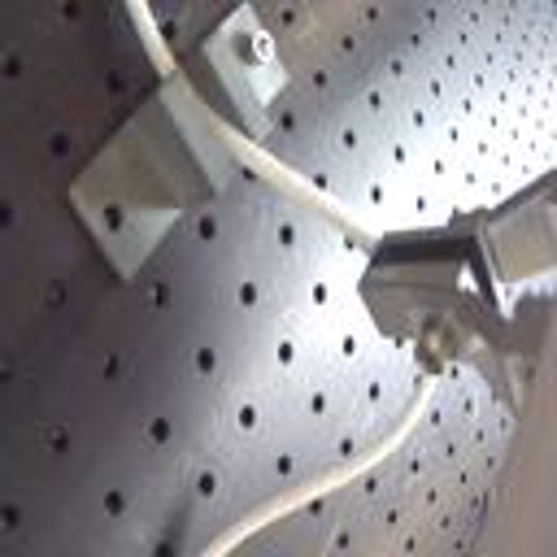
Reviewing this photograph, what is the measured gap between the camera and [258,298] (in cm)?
17.1

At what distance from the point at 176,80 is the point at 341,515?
0.155 m

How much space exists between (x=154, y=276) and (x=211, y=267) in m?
0.021

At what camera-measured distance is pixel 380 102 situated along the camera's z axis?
21.3 centimetres

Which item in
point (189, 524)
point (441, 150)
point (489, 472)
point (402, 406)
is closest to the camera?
point (189, 524)

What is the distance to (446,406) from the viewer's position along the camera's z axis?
0.247 meters

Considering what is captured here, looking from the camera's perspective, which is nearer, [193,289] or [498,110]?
[193,289]

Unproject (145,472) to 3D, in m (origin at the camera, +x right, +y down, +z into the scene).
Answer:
(-0.046, 0.048, 0.144)

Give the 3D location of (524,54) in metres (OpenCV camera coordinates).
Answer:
(0.198, -0.140, 0.322)

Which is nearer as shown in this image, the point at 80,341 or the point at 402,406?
the point at 80,341

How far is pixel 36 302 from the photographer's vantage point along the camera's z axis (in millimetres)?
124

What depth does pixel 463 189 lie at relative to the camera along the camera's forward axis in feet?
0.840

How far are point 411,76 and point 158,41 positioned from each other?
0.143 m

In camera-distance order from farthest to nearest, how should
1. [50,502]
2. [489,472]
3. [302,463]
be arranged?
[489,472] → [302,463] → [50,502]

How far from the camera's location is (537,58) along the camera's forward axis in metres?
0.340

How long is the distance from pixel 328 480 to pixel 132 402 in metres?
0.068

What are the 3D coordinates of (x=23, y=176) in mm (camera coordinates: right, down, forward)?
(-77, -24, 121)

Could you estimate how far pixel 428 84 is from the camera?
0.776 feet

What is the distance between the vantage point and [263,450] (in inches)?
6.79

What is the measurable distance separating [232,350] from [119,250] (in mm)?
51

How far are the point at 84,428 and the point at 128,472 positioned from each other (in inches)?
0.74

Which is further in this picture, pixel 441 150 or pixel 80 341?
pixel 441 150

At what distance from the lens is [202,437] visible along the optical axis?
0.516ft
